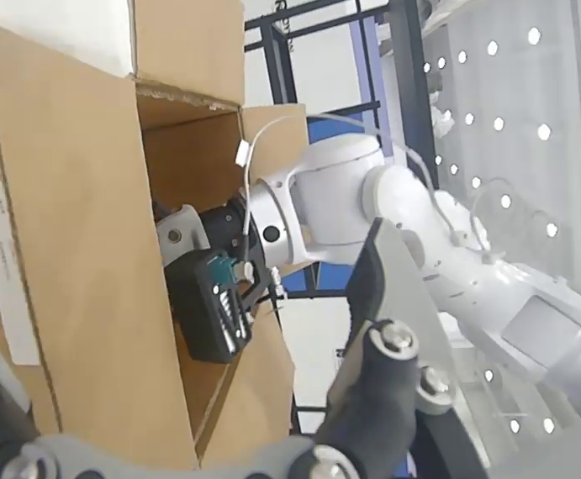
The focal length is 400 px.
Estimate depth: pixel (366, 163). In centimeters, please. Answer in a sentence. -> Along the camera's viewing axis, pixel (366, 163) is 34.4 cm out.
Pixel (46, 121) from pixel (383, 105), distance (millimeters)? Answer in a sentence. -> The Euclidean distance from pixel (46, 121) to pixel (383, 105) measures 3214 mm.
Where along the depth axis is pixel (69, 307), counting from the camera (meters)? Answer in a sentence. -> Pixel (69, 307) has a depth from the camera of 0.118 m.
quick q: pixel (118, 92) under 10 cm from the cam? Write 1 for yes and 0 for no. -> 0
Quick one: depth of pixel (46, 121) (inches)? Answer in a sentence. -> Seen from the camera, pixel (46, 121) lies at a depth of 4.4 in.
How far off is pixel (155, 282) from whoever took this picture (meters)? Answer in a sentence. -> From the viewpoint of this photo, pixel (155, 282) is 0.192 m away.
